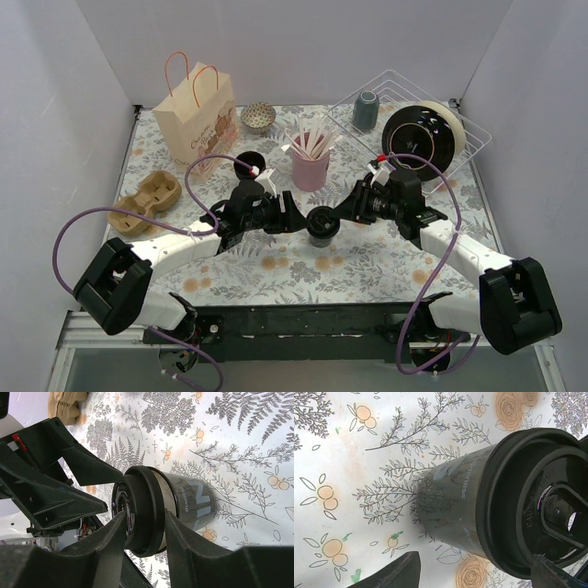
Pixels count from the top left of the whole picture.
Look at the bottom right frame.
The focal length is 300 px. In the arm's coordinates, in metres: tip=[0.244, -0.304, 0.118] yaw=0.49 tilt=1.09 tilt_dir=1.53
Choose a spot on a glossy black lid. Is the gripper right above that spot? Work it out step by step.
Glossy black lid: at (547, 503)
Spot straight below the gripper: (385, 548)
Gap right in the picture: about 0.038 m
Gap up in the picture: about 0.029 m
Picture right, in the arm's axes = (cos(yaw), sin(yaw)) = (cos(0.49), sin(0.49)) = (0.882, 0.471)
Picture up, in the arm's axes = (-sin(yaw), cos(yaw)) = (-0.471, 0.882)
Move = gap right * picture right + gap up * picture up = 0.038 * (0.882, 0.471) + 0.029 * (-0.471, 0.882) = (0.020, 0.043) m
Goal = tip + move = (0.244, -0.304) + (0.020, 0.043) = (0.264, -0.261) m
Distance to move = sqrt(0.020^2 + 0.043^2) = 0.047 m
Lined up (within 0.02 m)? 0.047 >= 0.02, so no
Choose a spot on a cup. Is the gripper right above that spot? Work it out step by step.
Cup: at (460, 503)
Spot straight below the gripper: (385, 548)
Gap right in the picture: about 0.011 m
Gap up in the picture: about 0.031 m
Picture right, in the arm's axes = (cos(yaw), sin(yaw)) = (cos(0.49), sin(0.49)) = (0.882, 0.471)
Picture up, in the arm's axes = (-sin(yaw), cos(yaw)) = (-0.471, 0.882)
Move = gap right * picture right + gap up * picture up = 0.011 * (0.882, 0.471) + 0.031 * (-0.471, 0.882) = (-0.005, 0.033) m
Goal = tip + move = (0.244, -0.304) + (-0.005, 0.033) = (0.239, -0.271) m
Distance to move = sqrt((-0.005)^2 + 0.033^2) = 0.033 m
Lined up (within 0.02 m)? 0.033 >= 0.02, so no
